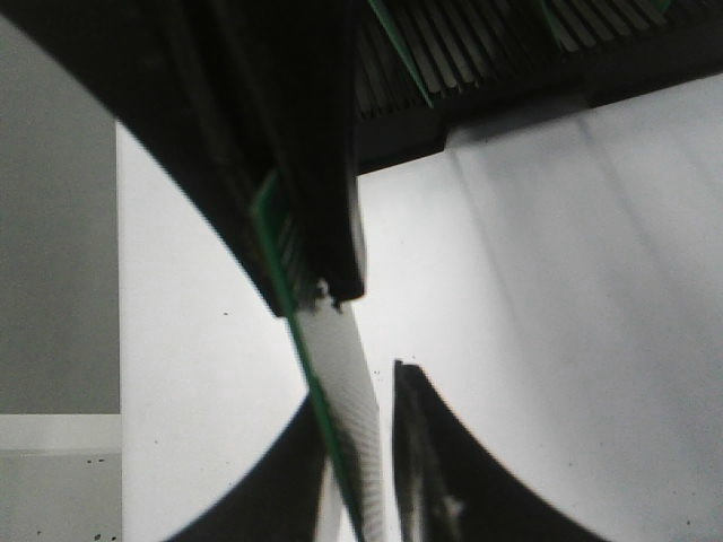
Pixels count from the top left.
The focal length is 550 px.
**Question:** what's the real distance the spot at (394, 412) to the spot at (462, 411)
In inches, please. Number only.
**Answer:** 6.0

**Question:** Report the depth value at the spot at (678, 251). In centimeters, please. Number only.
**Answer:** 26.7

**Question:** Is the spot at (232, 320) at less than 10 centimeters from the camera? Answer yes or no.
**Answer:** no

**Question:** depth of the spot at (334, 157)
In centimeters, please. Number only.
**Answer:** 8.1

